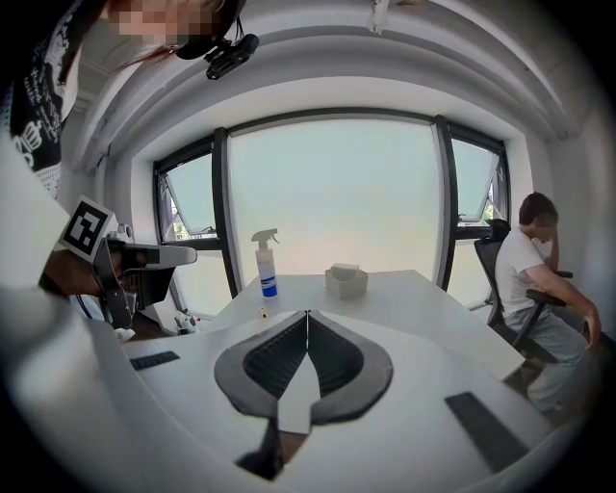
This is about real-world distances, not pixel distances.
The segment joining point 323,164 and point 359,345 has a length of 40.5 inches.
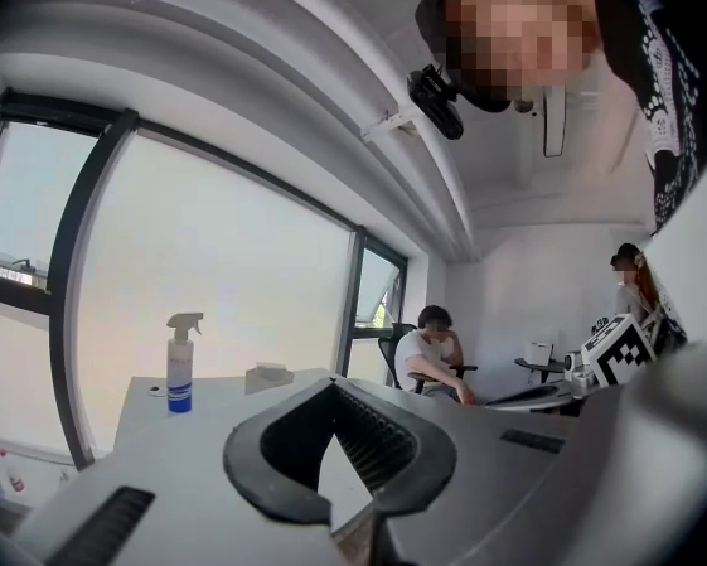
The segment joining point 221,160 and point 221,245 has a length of 18.0 inches.
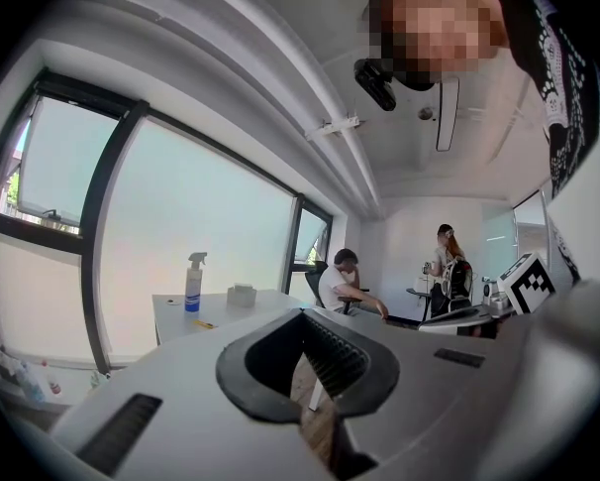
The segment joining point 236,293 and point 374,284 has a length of 104.3 inches.
